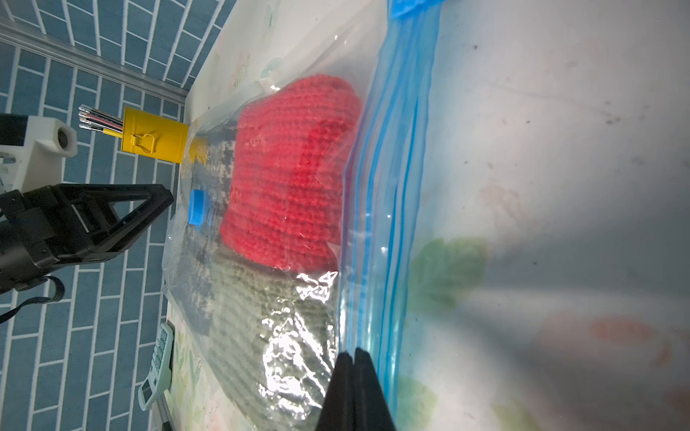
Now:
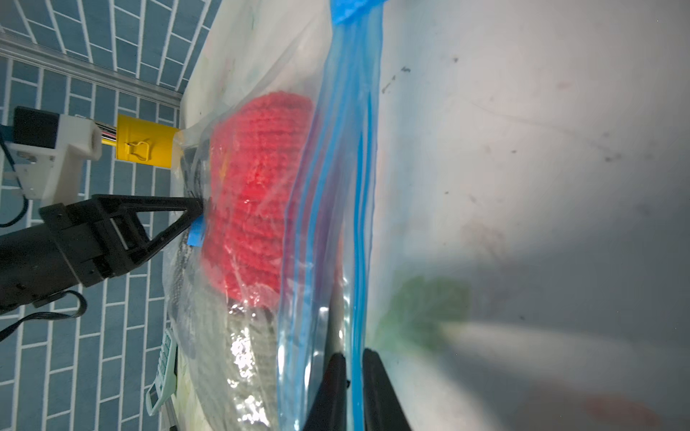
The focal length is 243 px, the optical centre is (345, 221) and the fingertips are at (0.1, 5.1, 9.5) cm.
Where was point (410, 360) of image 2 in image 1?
[428, 316]
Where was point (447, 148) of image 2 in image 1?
[467, 123]
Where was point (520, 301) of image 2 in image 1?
[533, 251]
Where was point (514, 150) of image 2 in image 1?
[528, 121]
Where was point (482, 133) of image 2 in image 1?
[499, 108]
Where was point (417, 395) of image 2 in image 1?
[435, 347]
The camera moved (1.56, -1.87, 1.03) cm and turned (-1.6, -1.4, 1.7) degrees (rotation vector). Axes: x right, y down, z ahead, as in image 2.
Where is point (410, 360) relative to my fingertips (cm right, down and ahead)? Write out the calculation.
In image 1: (428, 316)
Lens distortion: small
Corrected for the turn = (428, 316) rotated by (1.6, 1.4, -1.7) degrees = (436, 306)
Parallax in y = 306 - 360 = -54 px
Pixels from centre = 306 - 221 = 85 px
Depth = (focal length · move down - pixels from centre · move ahead) / parallax = (243 · (-1.87) - 85 · 1.03) / (-54) = (-454.41 - 87.55) / (-54) = -541.96 / (-54) = 10.0 cm
Right of the camera ≈ 2.7 cm
Down from the camera ≈ 5.3 cm
Offset = (right, down, depth) - fingertips = (2.7, 5.3, 10.0) - (0.1, 5.1, 9.5) = (2.6, 0.2, 0.5) cm
Between the fingers? maybe
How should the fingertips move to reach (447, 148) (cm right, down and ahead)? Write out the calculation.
In image 1: (467, 123)
Lens distortion: small
Corrected for the turn = (467, 123) rotated by (1.6, 1.4, -1.7) degrees = (473, 110)
Parallax in y = 110 - 148 = -38 px
Pixels from centre = 110 - 221 = -111 px
Depth = (focal length · move down - pixels from centre · move ahead) / parallax = (243 · (-1.87) - (-111) · 1.03) / (-38) = (-454.41 - (-114.33)) / (-38) = -340.08 / (-38) = 8.9 cm
Right of the camera ≈ 3.8 cm
Down from the camera ≈ -2.5 cm
Offset = (right, down, depth) - fingertips = (3.8, -2.5, 8.9) - (0.1, 5.1, 9.5) = (3.7, -7.6, -0.6) cm
Between the fingers? no
